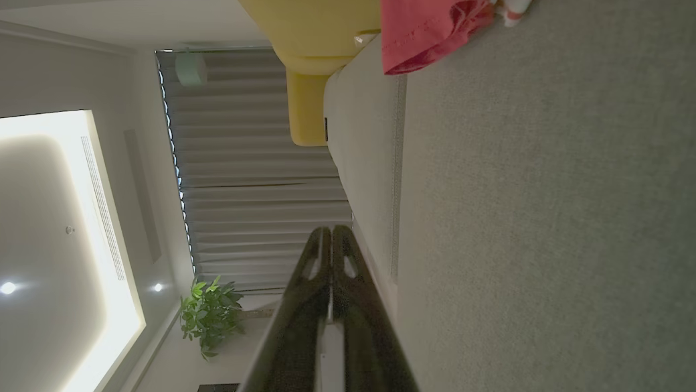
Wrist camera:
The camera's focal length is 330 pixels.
Which object lies further away from the lens, point (199, 141) or point (108, 50)? Point (199, 141)
What's the 3D distance point (421, 169) to point (148, 317)? No need to be exact. Spell it out. Four hundred ten centimetres
which one closer to camera, point (85, 223) or point (450, 76)? Point (450, 76)
camera to point (63, 299) distance pls
No need to be exact. Spell it out. Two hundred nineteen centimetres
